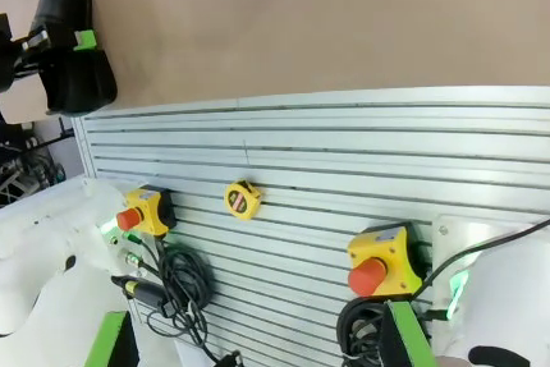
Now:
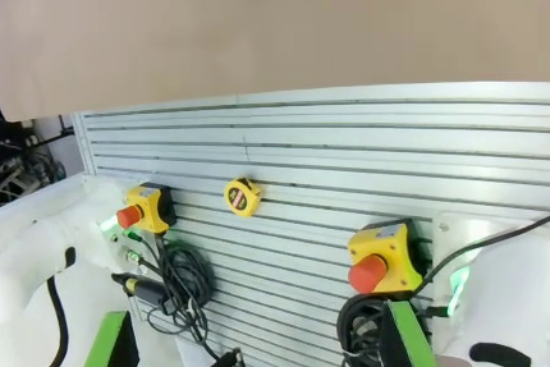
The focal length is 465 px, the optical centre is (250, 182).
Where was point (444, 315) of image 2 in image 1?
[443, 318]
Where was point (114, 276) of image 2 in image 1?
[114, 279]
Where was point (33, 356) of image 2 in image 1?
[33, 358]
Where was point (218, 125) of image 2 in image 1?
[218, 128]
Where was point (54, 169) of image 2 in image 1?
[54, 171]
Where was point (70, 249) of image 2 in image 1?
[71, 252]
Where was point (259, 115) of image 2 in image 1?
[259, 118]
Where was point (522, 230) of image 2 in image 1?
[521, 234]
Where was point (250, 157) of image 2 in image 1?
[250, 160]
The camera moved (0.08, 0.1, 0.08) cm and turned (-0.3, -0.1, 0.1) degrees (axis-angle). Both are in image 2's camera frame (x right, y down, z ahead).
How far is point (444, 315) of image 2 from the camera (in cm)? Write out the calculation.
Match in image 1: (443, 318)
Lens distortion: too large to triangulate
Estimated depth ~ 52.2 cm
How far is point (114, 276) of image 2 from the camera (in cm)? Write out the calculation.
Match in image 1: (114, 279)
Lens distortion: too large to triangulate
Estimated depth ~ 111.8 cm
